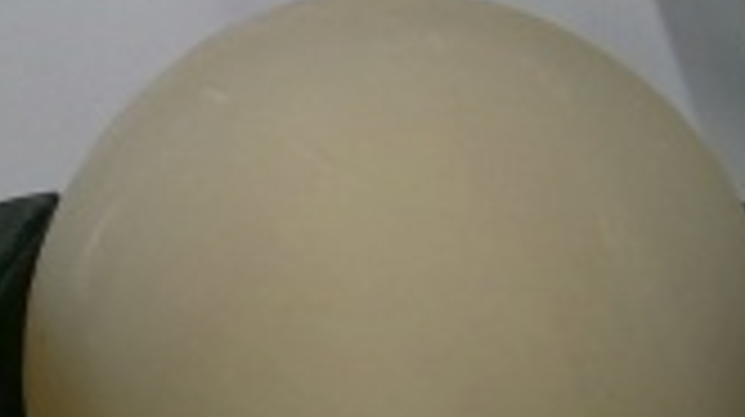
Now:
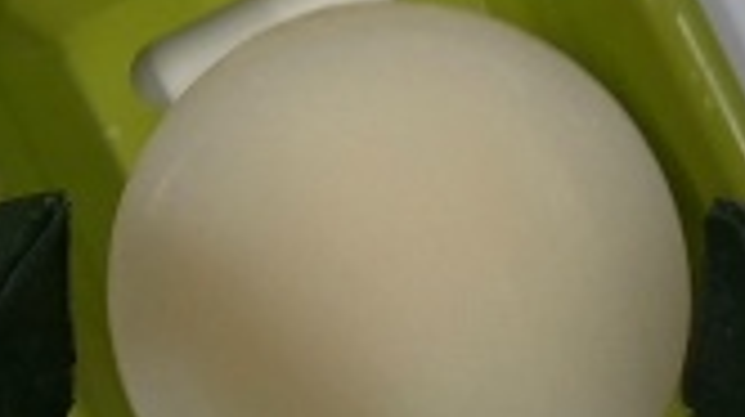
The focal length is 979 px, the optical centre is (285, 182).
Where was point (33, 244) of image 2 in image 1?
on the gripper
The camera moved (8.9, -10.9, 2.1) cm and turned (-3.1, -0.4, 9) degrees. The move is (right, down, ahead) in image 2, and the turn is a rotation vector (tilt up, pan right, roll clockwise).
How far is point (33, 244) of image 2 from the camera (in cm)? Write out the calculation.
Same point in image 1: it moves with the camera, so can't triangulate
Depth by eye: about 8.6 cm
